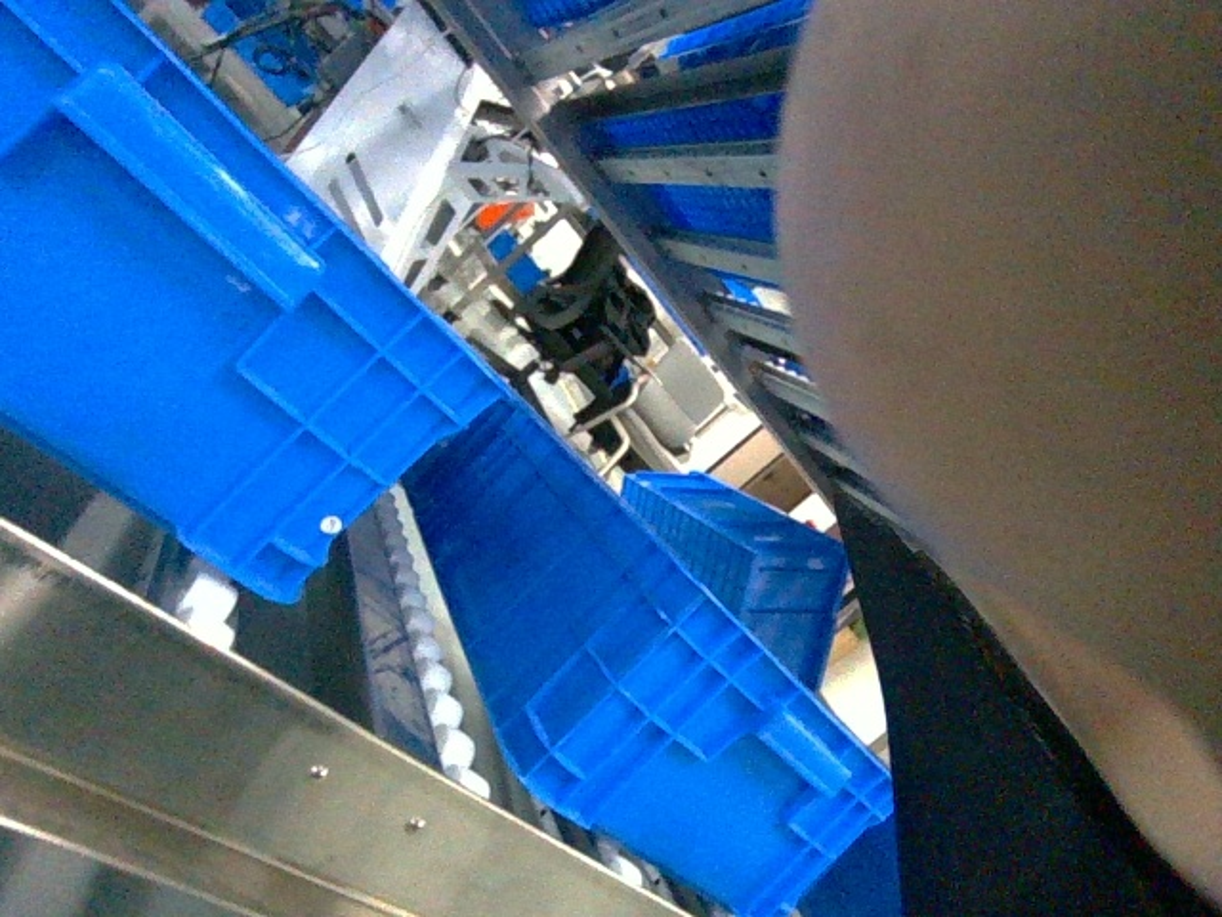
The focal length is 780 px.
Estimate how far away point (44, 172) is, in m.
0.298
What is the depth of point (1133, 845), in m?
0.067
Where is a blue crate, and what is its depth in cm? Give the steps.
Position in the image: (210, 352)
Endpoints: (17, 431), (282, 167)
Size in the image = √((282 - 17)² + (431 - 167)²) = 374 px
Real size ≈ 16.7 cm
Depth = focal length × real size / size in the image = 780 × 16.7 / 374 = 34.8 cm
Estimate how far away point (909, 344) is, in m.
0.070
